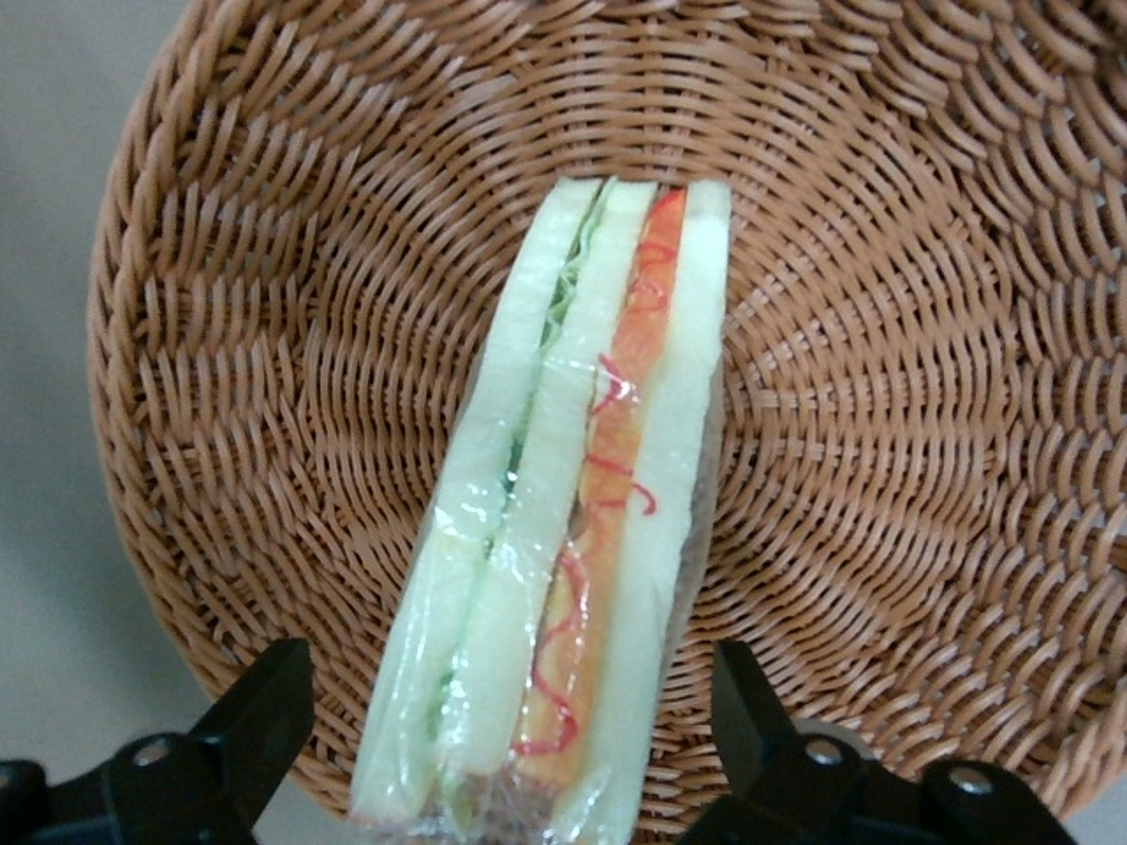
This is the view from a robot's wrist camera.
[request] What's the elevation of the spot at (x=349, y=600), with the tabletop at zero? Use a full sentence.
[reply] The spot at (x=349, y=600) is 0.7 inches above the tabletop.
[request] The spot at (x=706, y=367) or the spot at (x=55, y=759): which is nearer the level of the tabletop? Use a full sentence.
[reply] Of the spot at (x=706, y=367) and the spot at (x=55, y=759), the spot at (x=55, y=759) is lower.
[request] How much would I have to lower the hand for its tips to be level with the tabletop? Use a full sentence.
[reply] The tool tip's height over the tabletop is 3.0 inches.
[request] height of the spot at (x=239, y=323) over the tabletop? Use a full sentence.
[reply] Relative to the tabletop, the height of the spot at (x=239, y=323) is 1.1 inches.
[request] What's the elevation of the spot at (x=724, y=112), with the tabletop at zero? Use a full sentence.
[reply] Relative to the tabletop, the height of the spot at (x=724, y=112) is 0.6 inches.
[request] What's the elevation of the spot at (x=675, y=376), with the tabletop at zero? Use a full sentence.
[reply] The spot at (x=675, y=376) is 3.0 inches above the tabletop.
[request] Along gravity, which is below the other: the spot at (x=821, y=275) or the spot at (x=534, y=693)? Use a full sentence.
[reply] Of the spot at (x=821, y=275) and the spot at (x=534, y=693), the spot at (x=821, y=275) is lower.
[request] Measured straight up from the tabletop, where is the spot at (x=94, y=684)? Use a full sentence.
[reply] The spot at (x=94, y=684) is 0.0 inches above the tabletop.
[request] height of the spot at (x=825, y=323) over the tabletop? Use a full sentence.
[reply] The spot at (x=825, y=323) is 0.7 inches above the tabletop.
